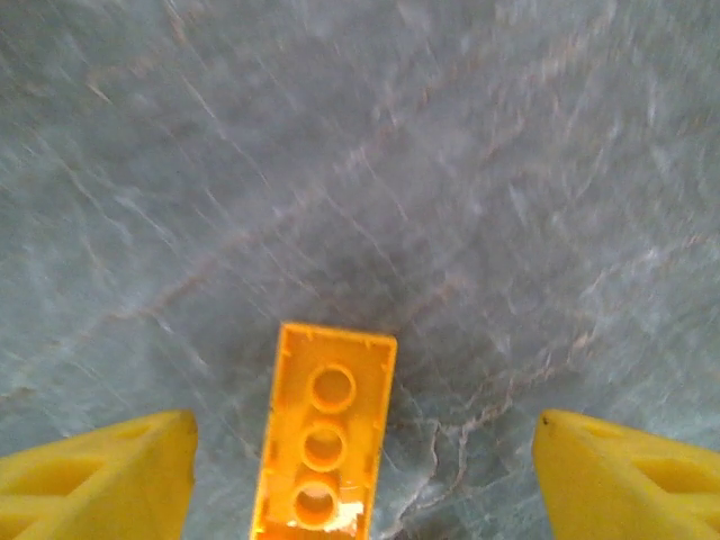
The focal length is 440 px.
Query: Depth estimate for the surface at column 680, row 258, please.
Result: 13.5 cm
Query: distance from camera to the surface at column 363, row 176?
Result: 13.5 cm
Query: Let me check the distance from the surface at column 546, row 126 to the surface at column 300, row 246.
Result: 8.5 cm
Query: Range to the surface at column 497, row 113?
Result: 13.6 cm
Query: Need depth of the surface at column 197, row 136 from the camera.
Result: 13.5 cm
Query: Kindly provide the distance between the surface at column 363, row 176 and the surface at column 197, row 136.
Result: 5.3 cm
